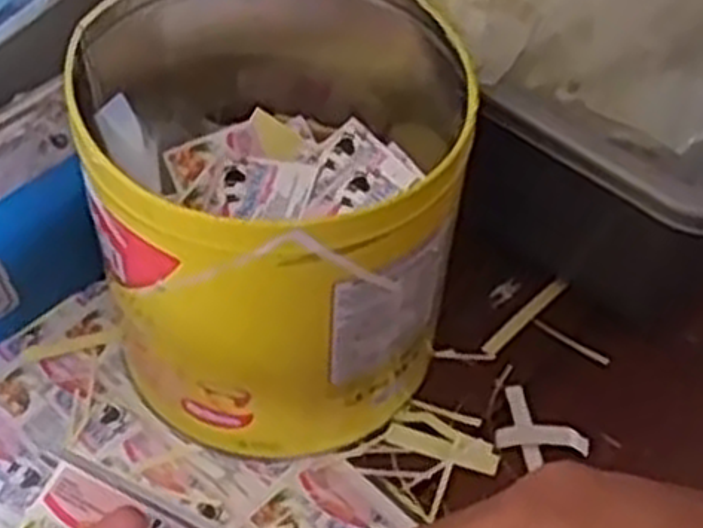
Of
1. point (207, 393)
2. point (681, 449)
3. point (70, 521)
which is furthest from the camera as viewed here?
point (681, 449)

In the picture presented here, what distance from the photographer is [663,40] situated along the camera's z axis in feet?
1.52

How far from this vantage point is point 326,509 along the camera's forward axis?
463mm

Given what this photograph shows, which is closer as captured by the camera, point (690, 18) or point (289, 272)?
point (289, 272)

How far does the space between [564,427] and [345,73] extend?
190mm

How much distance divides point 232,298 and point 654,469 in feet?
0.70

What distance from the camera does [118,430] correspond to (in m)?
0.49

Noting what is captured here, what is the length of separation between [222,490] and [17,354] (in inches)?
4.91

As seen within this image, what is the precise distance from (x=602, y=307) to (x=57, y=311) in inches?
10.32

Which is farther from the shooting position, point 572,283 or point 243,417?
point 572,283

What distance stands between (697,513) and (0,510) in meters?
0.29

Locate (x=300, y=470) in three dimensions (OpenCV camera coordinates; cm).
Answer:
(-2.2, 9.0, 47.4)

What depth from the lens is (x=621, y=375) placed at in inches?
20.11

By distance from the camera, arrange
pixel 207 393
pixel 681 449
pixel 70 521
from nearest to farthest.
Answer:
1. pixel 70 521
2. pixel 207 393
3. pixel 681 449

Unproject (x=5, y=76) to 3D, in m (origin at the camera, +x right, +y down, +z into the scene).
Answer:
(-0.187, -0.101, 0.584)

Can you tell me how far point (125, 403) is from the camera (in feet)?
1.62

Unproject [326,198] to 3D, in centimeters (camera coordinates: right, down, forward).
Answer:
(-1.1, -2.7, 46.2)

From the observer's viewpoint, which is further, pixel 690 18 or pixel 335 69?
pixel 335 69

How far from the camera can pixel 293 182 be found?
0.47 meters

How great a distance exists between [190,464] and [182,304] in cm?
10.6

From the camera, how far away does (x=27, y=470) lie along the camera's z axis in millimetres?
476

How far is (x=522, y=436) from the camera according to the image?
0.49 m

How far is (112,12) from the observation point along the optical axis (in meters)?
0.44
